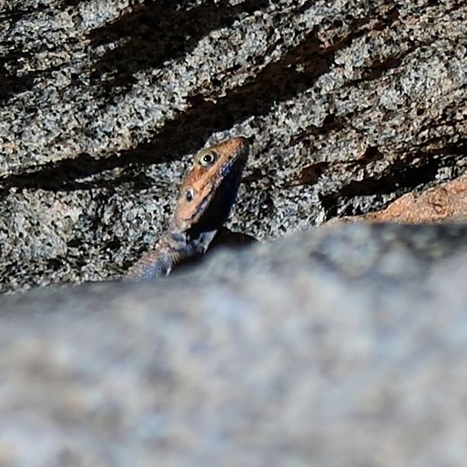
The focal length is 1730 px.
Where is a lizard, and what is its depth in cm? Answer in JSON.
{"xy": [197, 208], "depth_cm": 46.6}
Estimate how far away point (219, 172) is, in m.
0.45
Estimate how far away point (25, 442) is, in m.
0.27
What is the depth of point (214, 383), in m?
0.28
